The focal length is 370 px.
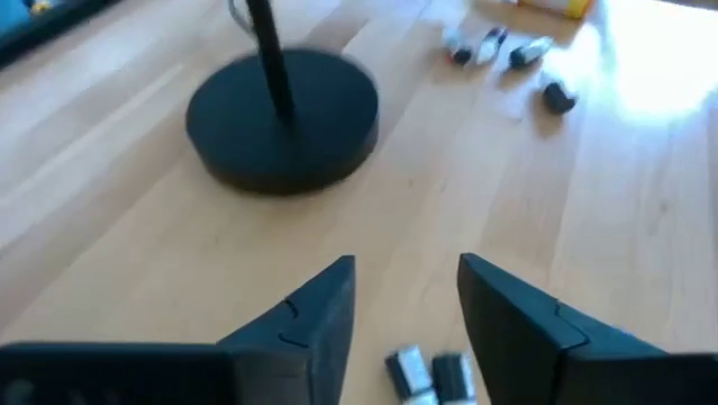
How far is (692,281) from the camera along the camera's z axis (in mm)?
225

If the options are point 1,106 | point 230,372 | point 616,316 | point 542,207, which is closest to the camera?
point 230,372

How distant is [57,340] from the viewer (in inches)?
8.32

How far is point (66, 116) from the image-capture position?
12.76 inches

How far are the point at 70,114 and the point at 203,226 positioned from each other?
191 millimetres

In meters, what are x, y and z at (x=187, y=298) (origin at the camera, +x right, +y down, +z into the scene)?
(-0.107, 0.060, 0.225)

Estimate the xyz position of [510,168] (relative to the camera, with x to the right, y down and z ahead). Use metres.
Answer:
(0.118, -0.026, 0.281)

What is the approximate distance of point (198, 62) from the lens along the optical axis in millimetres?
368

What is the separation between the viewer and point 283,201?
26.6 cm

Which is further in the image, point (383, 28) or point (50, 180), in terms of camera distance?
point (383, 28)

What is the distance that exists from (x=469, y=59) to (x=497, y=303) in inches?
12.88

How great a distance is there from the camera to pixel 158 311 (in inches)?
8.68

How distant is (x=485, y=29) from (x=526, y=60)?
0.08 m

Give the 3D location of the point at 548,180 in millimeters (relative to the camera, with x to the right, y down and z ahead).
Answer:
(144, -17, 273)

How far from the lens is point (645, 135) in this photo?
299 mm

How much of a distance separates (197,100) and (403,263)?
20.6cm

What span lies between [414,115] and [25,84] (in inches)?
14.61

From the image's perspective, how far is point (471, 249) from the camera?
0.791ft

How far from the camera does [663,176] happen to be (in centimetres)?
27.4

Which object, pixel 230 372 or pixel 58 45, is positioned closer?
pixel 230 372

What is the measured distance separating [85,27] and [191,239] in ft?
1.09

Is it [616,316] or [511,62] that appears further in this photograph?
[511,62]

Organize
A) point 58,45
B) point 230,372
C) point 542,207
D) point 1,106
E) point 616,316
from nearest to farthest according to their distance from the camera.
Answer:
1. point 230,372
2. point 616,316
3. point 542,207
4. point 1,106
5. point 58,45
